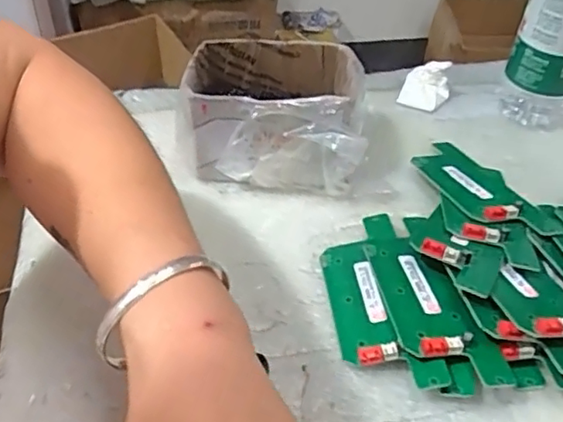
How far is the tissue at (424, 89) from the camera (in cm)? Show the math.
Edge pixels: (399, 92), (449, 92)
Physical span ≈ 4.6 cm
Span in the image = 449 - 399 = 50 px
Focal length ≈ 590 px
Depth = focal length * physical span / span in the image = 590 * 4.6 / 50 = 54.3 cm
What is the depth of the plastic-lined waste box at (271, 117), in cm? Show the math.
Edge pixels: (177, 116), (361, 116)
Physical span ≈ 14.5 cm
Span in the image = 361 - 177 = 184 px
Depth = focal length * physical span / span in the image = 590 * 14.5 / 184 = 46.5 cm
